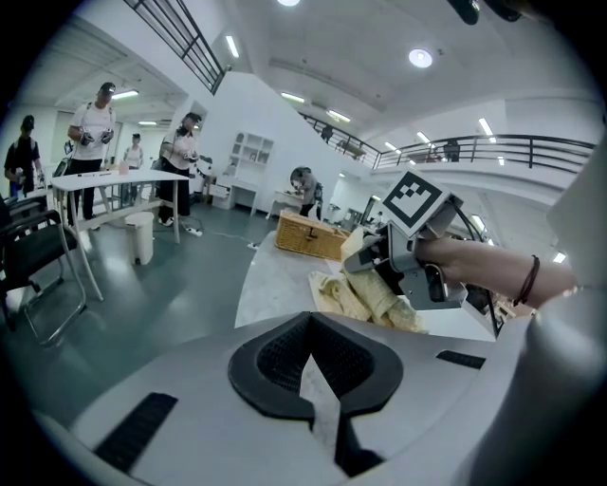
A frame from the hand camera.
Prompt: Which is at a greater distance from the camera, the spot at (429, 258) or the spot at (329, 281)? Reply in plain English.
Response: Probably the spot at (329, 281).

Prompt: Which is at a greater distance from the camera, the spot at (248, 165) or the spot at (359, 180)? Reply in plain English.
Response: Probably the spot at (359, 180).

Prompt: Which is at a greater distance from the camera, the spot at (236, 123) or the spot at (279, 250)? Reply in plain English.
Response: Probably the spot at (236, 123).

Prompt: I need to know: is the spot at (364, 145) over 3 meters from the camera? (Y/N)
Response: Y.

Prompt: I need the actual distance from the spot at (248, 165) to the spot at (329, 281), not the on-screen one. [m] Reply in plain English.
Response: It's about 3.81 meters.

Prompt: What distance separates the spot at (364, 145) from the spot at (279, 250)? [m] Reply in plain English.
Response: roughly 6.86 meters

